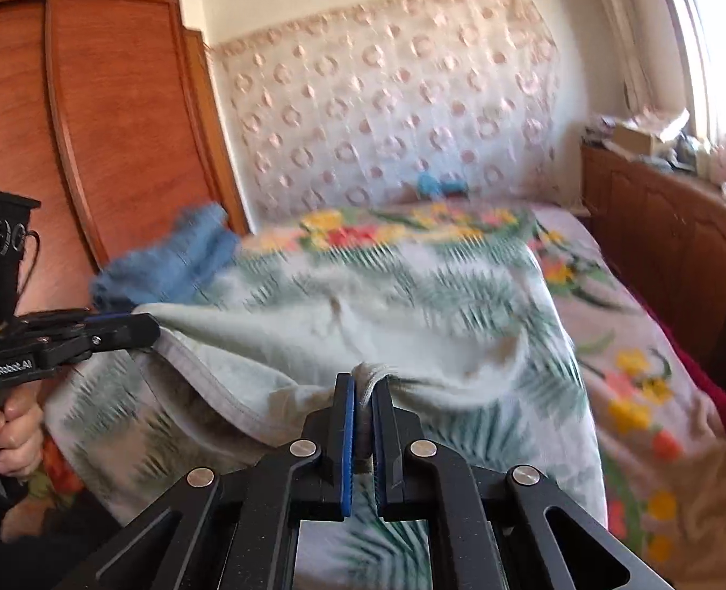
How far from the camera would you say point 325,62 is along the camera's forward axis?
1792mm

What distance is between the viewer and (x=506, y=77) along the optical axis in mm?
1610

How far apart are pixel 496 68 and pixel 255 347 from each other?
7.132ft

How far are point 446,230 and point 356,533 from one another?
1.20m

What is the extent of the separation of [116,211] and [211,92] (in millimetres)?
1602

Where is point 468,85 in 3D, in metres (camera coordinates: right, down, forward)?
(0.644, -1.281, 1.713)

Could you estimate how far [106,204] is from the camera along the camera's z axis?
2.702 ft

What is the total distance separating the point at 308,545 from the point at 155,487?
0.13m

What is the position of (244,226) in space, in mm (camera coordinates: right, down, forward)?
(-913, -531, 2479)

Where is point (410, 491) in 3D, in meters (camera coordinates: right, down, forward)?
(0.011, 0.045, 0.068)

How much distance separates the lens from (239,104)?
2018 mm

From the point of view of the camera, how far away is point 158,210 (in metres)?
1.06

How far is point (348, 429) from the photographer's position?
0.09 metres

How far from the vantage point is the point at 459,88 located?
1737mm

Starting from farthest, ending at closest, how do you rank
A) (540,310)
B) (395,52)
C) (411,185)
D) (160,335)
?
(411,185)
(395,52)
(540,310)
(160,335)

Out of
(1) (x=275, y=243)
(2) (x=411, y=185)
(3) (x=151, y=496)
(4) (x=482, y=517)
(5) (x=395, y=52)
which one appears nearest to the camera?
(4) (x=482, y=517)

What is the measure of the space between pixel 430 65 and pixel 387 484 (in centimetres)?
221.7

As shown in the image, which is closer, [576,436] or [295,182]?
[576,436]

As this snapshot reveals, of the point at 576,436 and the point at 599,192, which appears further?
the point at 599,192

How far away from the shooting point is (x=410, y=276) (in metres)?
0.48

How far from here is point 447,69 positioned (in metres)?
1.69

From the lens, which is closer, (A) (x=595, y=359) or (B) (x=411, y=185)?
(A) (x=595, y=359)

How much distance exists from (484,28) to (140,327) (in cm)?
227.4
